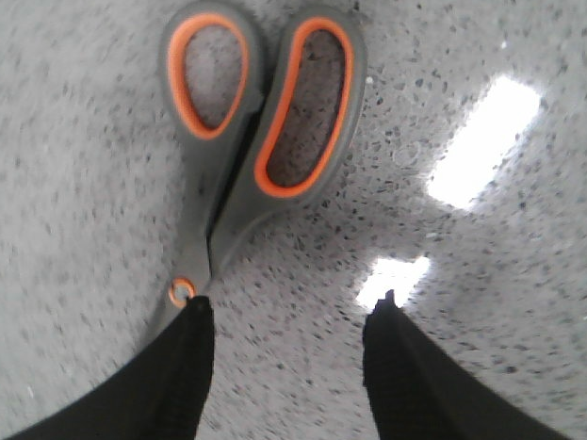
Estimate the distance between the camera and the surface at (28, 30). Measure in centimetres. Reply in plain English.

It's roughly 18.5 cm from the lens.

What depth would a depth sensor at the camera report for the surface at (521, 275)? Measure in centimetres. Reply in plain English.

Close to 17.5 cm.

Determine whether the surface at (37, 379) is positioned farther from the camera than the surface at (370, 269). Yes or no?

yes

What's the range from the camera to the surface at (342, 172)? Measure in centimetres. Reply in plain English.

About 17.8 cm.

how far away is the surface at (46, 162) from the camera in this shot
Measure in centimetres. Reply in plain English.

That's 19.6 cm.

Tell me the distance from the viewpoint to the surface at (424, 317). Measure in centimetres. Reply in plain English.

Maybe 18.4 cm.

